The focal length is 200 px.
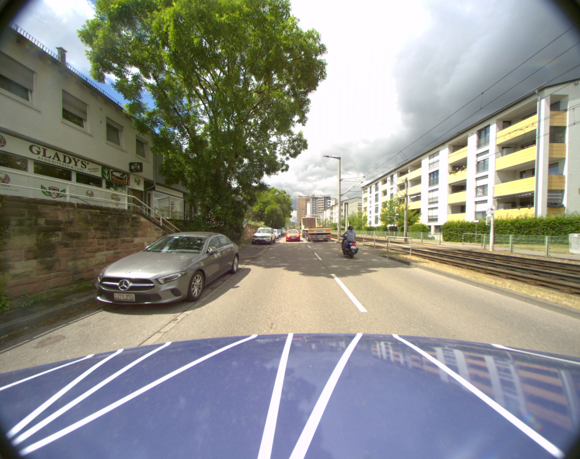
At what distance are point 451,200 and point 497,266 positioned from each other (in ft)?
78.4

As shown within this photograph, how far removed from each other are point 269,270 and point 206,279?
11.8ft

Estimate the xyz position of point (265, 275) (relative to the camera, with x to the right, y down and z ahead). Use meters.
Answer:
(-0.91, 1.57, 7.32)

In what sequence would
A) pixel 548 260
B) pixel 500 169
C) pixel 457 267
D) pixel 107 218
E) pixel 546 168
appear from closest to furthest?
pixel 107 218 → pixel 457 267 → pixel 548 260 → pixel 546 168 → pixel 500 169

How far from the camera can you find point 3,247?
3.36 meters

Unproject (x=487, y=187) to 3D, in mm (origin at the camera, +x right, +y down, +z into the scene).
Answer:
(21688, -4877, 22527)

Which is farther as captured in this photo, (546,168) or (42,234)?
(546,168)

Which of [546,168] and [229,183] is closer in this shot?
[229,183]

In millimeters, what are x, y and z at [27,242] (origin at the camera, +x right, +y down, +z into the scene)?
(-4764, 198, 3685)

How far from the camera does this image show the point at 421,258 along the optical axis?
35.7 ft

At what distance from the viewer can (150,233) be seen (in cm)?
679

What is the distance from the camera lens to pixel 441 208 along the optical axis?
95.9 feet

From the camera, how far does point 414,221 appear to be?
32817 mm

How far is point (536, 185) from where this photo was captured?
58.3 feet

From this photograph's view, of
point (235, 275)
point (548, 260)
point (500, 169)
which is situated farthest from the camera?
point (500, 169)

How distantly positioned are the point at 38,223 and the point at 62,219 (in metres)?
0.43

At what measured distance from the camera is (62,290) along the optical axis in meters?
4.21

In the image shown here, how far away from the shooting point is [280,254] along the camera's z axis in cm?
1314

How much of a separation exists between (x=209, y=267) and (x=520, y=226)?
76.9ft

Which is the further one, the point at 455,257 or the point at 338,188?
the point at 338,188

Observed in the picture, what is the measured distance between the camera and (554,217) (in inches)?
563

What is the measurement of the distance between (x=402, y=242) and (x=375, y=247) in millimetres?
8363

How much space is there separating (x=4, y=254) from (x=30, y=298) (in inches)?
35.3
